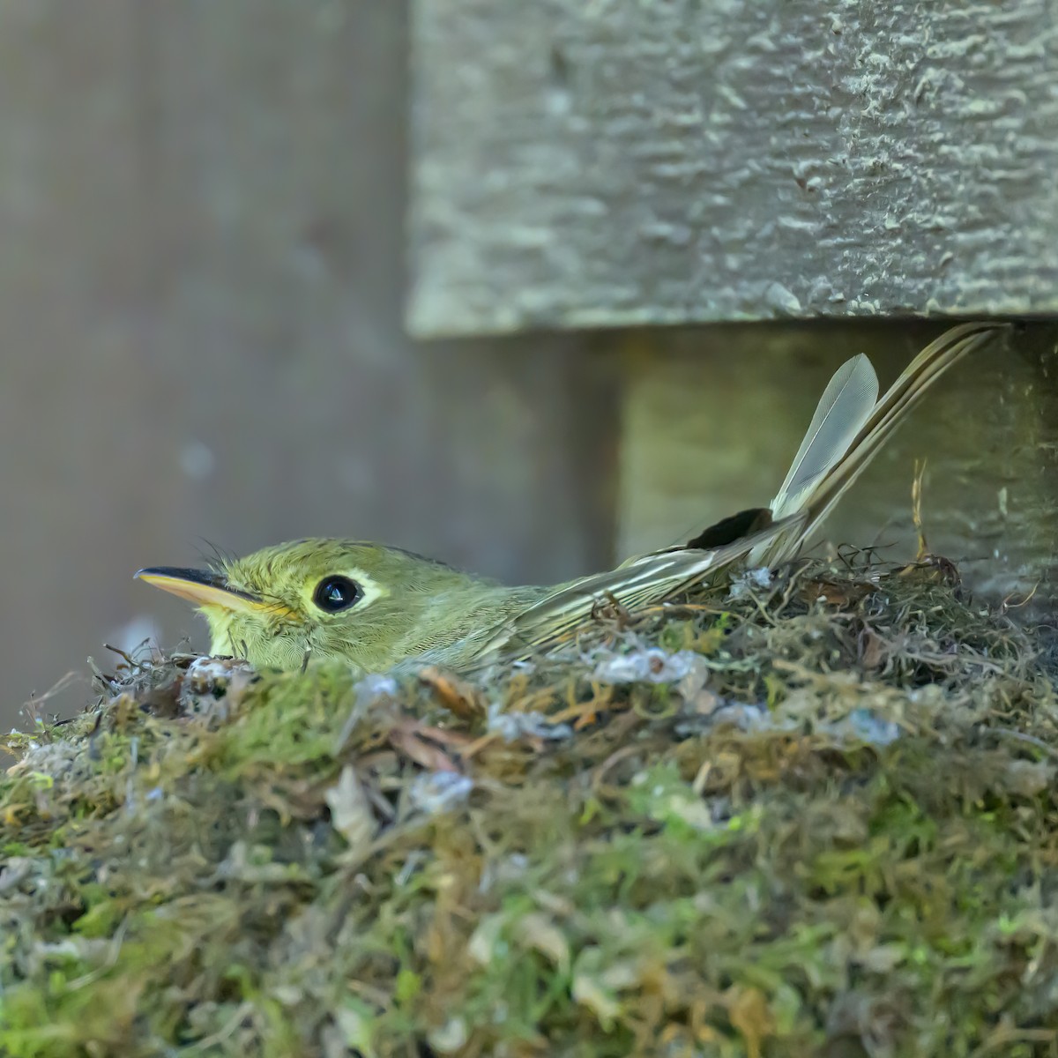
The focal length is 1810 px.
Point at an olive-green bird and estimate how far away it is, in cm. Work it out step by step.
Pixel: (503, 615)
Edges: (212, 647), (993, 330)
Apparent size = √((993 - 212)² + (647 - 330)²) = 843 px
True size ≈ 10.6 cm
Distance from the camera = focal length × true size / apparent size = 1810 × 10.6 / 843 = 22.8 cm
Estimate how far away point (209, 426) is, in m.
0.252
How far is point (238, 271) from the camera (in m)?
0.248
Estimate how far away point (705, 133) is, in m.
0.182
